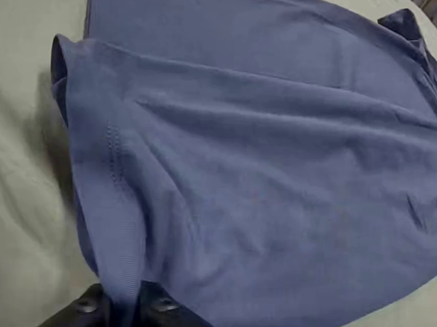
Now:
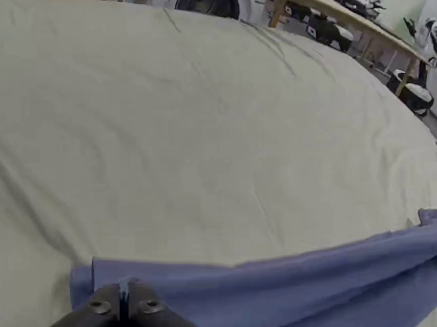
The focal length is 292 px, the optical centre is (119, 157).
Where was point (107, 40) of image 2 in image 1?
out of view
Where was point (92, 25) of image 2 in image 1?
out of view
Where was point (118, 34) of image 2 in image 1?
out of view
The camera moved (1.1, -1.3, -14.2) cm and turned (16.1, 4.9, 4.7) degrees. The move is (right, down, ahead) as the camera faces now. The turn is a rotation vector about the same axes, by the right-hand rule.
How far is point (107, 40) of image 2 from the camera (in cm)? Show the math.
Match in image 1: out of view, so can't triangulate
Depth by eye ≈ 59.7 cm
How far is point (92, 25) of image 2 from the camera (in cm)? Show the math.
Match in image 1: out of view, so can't triangulate
Depth by eye ≈ 66.1 cm
